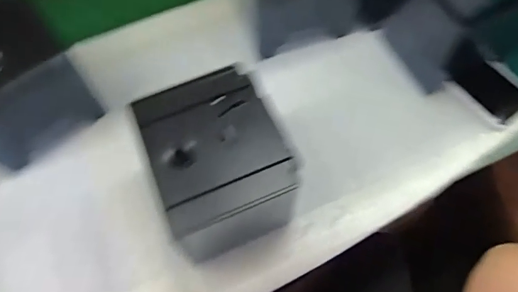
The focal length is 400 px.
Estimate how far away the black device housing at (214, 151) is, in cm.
44.9
